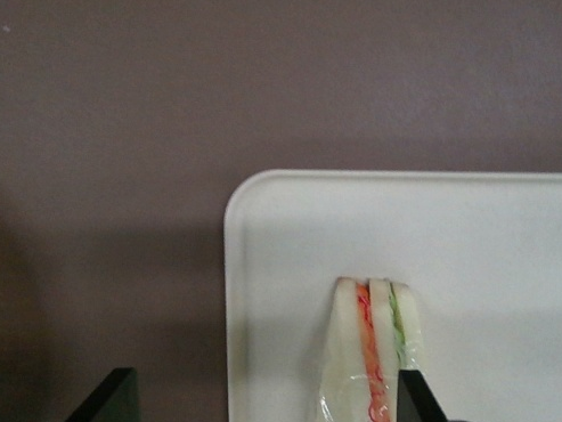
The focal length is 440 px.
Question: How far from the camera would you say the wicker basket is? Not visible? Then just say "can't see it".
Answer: can't see it

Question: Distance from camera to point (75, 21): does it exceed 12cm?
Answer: Yes

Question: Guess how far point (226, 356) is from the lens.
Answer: 29.6cm

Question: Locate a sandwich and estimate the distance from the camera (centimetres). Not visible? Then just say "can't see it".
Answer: (363, 395), 23.3cm

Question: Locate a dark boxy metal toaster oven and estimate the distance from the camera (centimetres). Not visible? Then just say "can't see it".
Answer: can't see it

